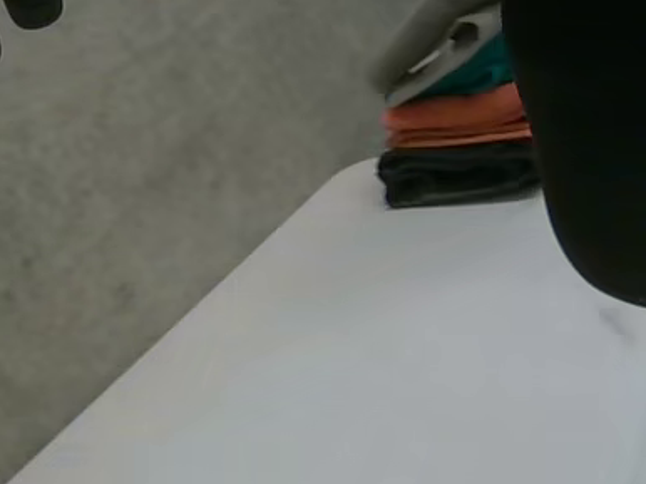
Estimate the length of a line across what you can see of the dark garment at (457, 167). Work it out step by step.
Physical span: about 5.6 cm
Edge pixels: (456, 148), (460, 202)
Span in pixels = sqrt((460 - 456)^2 + (202 - 148)^2) = 54 px
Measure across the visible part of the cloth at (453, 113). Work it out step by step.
Physical span: about 5.0 cm
Edge pixels: (450, 96), (459, 144)
Span in pixels = sqrt((459 - 450)^2 + (144 - 96)^2) = 49 px
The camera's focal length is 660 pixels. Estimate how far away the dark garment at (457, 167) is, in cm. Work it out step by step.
Distance from the camera = focal length * physical span / span in pixels = 660 * 5.6 / 54 = 68.4 cm
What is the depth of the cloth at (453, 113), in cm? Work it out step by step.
Distance from the camera = focal length * physical span / span in pixels = 660 * 5.0 / 49 = 67.3 cm
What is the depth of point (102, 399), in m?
0.72
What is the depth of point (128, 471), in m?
0.55
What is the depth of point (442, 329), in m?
0.50
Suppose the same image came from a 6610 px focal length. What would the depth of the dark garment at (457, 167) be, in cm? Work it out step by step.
Distance from the camera = focal length * physical span / span in pixels = 6610 * 5.6 / 54 = 685.5 cm
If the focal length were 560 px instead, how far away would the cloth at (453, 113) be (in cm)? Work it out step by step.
Distance from the camera = focal length * physical span / span in pixels = 560 * 5.0 / 49 = 57.1 cm
